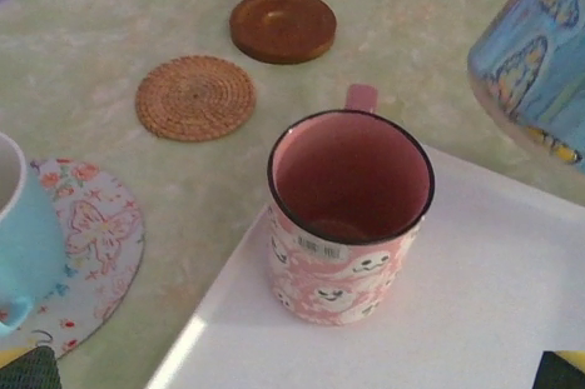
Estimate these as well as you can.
**Pretend the robot grabs the brown coaster located at column 194, row 99 and brings it to the pink mug located at column 351, row 176. Does the gripper carry it left or right in the frame?**
right

**Quick one: the brown coaster located at column 194, row 99 wider than 80 millimetres? Yes or no?**
yes

**Is the pink mug located at column 351, row 176 too wide to fit in a gripper that opens to 120 millimetres? Yes or no?**
no

**In the frame, which way do you look from the pink mug located at column 351, row 176 to find the brown coaster located at column 194, row 99: down or up?**
up

